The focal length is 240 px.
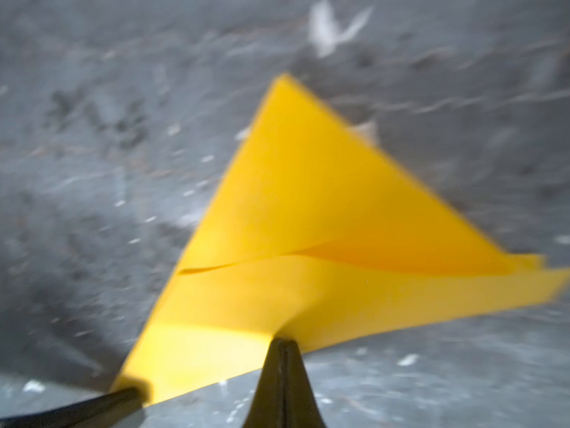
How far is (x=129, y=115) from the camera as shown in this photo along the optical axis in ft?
0.223

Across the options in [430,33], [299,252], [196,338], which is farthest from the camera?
[196,338]

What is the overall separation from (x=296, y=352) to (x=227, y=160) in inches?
2.56

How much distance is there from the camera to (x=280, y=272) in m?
0.082

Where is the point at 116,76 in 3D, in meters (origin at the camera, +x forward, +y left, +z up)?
(0.064, 0.045, 0.034)

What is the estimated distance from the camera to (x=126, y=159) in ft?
0.239

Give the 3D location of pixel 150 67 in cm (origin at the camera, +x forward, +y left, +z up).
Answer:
(6.3, 3.5, 3.6)

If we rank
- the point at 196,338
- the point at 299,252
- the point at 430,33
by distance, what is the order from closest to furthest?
the point at 430,33 < the point at 299,252 < the point at 196,338

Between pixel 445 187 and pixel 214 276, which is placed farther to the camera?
pixel 214 276

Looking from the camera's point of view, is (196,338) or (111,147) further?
(196,338)

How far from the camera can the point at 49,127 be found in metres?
0.072

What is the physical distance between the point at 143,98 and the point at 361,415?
14.1cm

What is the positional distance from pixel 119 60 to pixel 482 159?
0.319 ft

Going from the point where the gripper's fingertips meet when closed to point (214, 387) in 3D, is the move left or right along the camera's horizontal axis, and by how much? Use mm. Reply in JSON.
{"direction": "left", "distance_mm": 32}

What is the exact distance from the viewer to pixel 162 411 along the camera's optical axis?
0.123 metres

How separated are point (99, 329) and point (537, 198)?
162mm

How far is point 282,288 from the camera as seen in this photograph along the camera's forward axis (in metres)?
0.085

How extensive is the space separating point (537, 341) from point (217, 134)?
122mm

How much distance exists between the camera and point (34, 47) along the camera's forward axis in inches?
2.51

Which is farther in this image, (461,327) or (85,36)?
(461,327)

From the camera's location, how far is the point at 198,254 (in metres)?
0.083

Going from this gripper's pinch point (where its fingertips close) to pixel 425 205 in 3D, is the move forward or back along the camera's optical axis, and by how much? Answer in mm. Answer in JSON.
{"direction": "back", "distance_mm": 26}

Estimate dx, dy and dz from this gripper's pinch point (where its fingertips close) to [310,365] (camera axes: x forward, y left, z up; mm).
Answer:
(4, -11, -7)

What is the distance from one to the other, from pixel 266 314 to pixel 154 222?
50 millimetres

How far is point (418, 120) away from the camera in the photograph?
2.36 inches

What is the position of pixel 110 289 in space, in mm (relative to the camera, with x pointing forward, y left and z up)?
(94, 69, -28)

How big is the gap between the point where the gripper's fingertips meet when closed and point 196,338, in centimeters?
3.6
